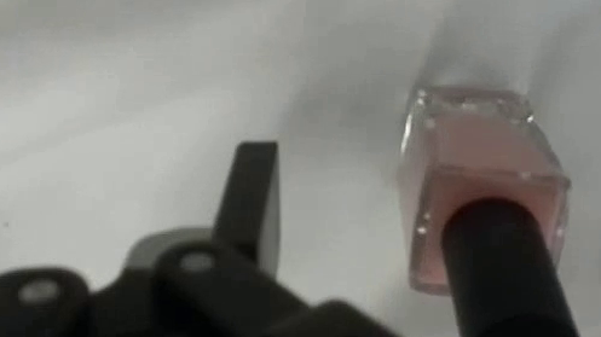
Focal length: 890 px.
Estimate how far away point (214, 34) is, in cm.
19.5
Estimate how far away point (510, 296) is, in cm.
13.8
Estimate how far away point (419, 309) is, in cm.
21.5
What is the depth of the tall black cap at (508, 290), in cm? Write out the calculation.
Real size ≈ 1.8 cm
Edges: (454, 304), (558, 278)
Apparent size = √((558 - 454)² + (304 - 278)²) = 107 px
Distance from the camera = focal length × real size / apparent size = 890 × 1.8 / 107 = 15.0 cm
